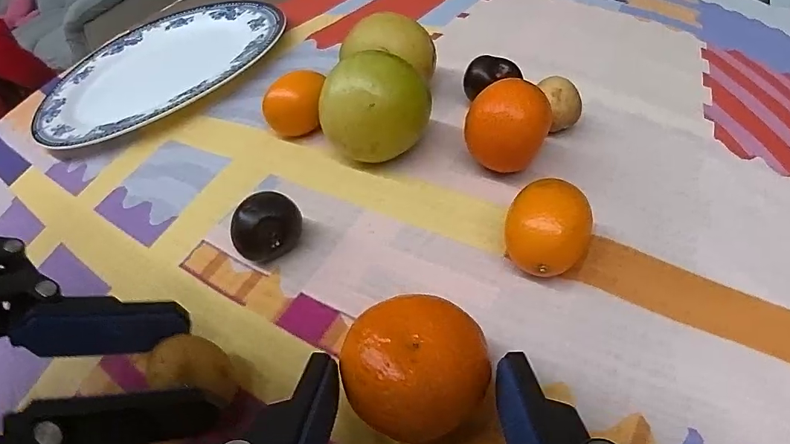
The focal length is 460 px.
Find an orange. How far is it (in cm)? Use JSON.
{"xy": [416, 368], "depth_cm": 10.6}
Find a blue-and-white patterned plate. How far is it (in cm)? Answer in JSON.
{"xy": [159, 66], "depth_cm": 30.0}
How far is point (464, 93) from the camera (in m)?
0.227
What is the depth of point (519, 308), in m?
0.152
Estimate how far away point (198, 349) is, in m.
0.118
